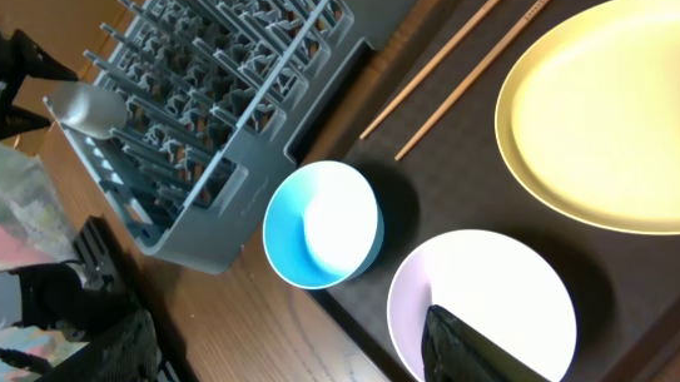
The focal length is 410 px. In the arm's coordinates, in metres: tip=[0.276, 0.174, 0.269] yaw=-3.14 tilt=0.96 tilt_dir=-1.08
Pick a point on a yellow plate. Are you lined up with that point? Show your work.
Yellow plate: at (591, 98)
Going straight down, the gripper lands at: (484, 354)
Gap right in the image ≈ 0.108 m
Gap up in the image ≈ 0.185 m
Image right, in the arm's axes = (cos(yaw), sin(yaw)) = (cos(-3.14), sin(-3.14)) = (-1.000, -0.002)
Image up, in the arm's axes = (-sin(yaw), cos(yaw)) = (0.002, -1.000)
Move = gap right * image right + gap up * image up = 0.108 * (-1.000, -0.002) + 0.185 * (0.002, -1.000) = (-0.108, -0.185) m
New position = tip + move = (0.276, 0.174) + (-0.108, -0.185) = (0.168, -0.011) m
Length of the move = sqrt((-0.108)^2 + (-0.185)^2) = 0.214 m
Lined up (within 0.02 m)? 0.214 >= 0.02, so no
